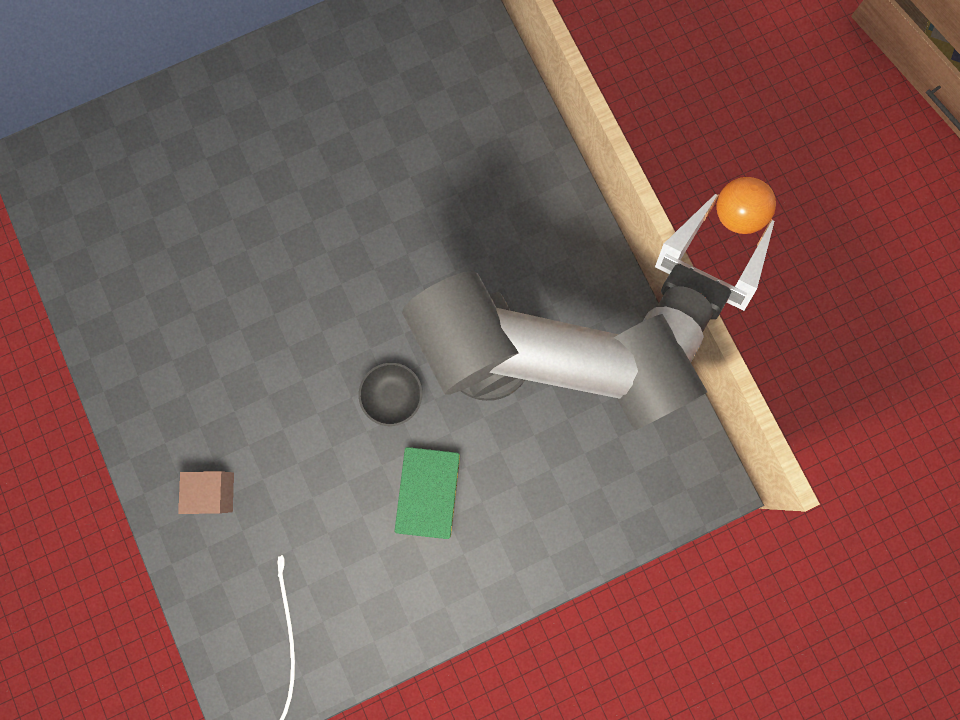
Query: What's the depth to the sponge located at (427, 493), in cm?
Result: around 104.3 centimeters
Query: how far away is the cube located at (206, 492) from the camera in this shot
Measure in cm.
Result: around 102.1 centimeters
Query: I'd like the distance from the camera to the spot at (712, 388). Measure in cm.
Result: around 108.8 centimeters
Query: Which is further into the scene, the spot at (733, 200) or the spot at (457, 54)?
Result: the spot at (457, 54)
